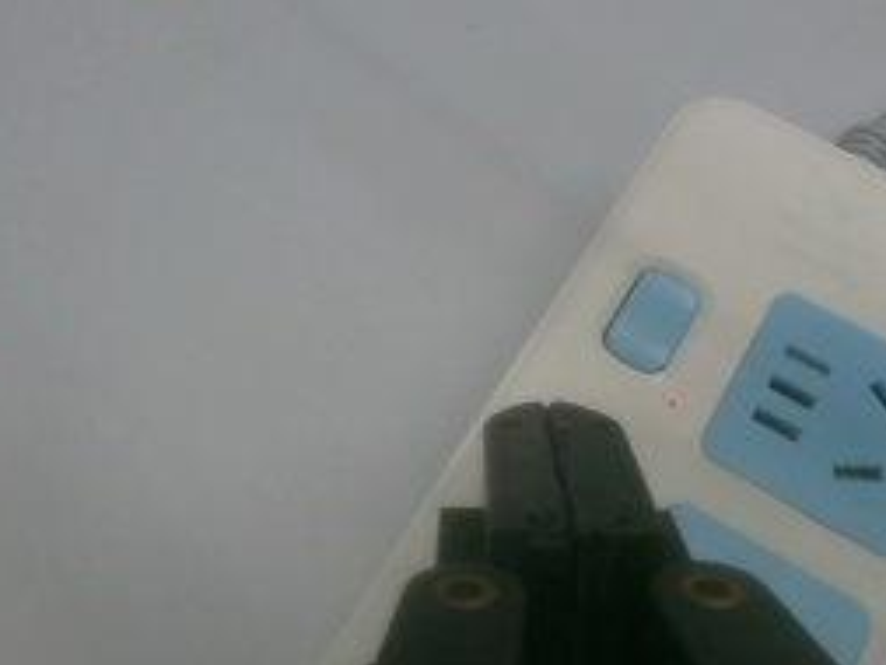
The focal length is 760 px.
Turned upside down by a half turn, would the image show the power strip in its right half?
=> No
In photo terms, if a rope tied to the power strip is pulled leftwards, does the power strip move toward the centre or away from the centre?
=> Toward the centre
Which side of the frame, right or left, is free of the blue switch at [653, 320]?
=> Left
